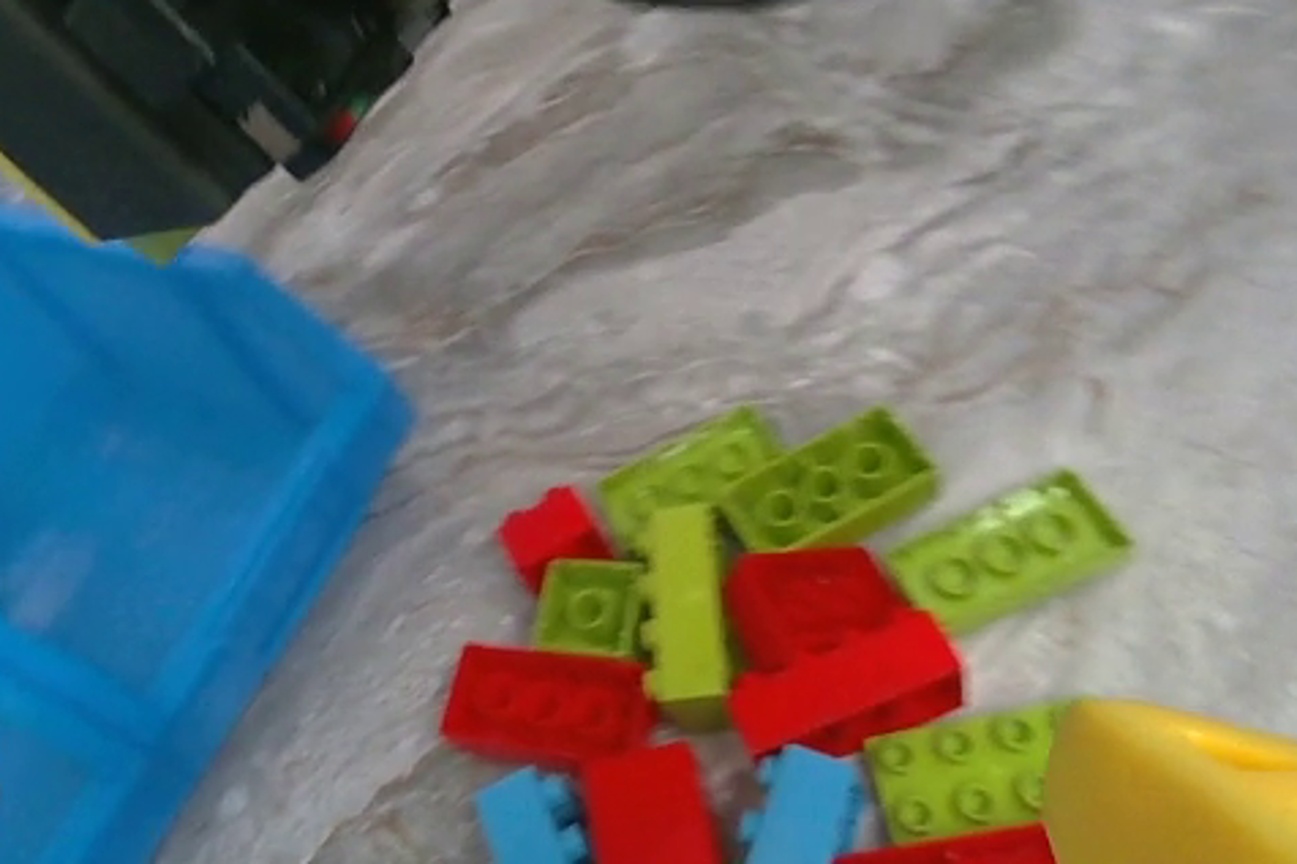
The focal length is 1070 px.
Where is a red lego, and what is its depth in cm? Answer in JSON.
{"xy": [649, 819], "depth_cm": 29.4}
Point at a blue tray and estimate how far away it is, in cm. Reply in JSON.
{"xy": [55, 481], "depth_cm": 50.1}
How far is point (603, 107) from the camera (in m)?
0.532
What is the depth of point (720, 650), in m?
0.316
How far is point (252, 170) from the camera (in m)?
0.188
